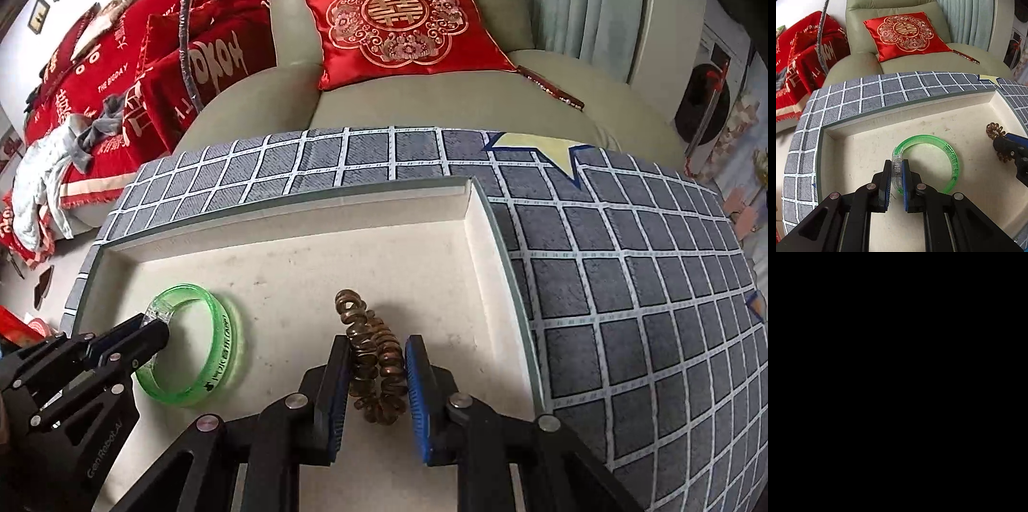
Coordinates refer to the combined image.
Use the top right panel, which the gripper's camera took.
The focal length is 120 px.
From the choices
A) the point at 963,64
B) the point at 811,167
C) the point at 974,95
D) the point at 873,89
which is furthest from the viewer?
the point at 963,64

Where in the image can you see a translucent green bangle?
[952,155]

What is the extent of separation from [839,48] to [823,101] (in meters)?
0.918

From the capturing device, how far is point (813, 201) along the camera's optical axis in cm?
10.4

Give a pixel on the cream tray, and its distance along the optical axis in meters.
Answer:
[865,139], 0.152 meters

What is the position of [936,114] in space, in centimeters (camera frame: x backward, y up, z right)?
(-17.0, 1.7, 5.1)

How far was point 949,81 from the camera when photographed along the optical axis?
0.759ft

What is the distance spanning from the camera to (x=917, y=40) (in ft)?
1.698

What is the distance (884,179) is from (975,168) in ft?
0.371

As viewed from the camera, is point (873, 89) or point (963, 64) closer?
point (873, 89)

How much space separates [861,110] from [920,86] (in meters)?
0.116

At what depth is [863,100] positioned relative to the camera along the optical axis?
207 mm

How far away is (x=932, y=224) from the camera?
0.041 meters

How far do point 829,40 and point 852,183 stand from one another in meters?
1.039

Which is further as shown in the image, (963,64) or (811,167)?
(963,64)

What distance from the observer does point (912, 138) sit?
14.3cm

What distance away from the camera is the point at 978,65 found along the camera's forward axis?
449mm

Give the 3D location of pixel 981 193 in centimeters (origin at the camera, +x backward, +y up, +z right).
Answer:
(-10.2, -7.8, 9.6)

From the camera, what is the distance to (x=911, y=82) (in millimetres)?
228
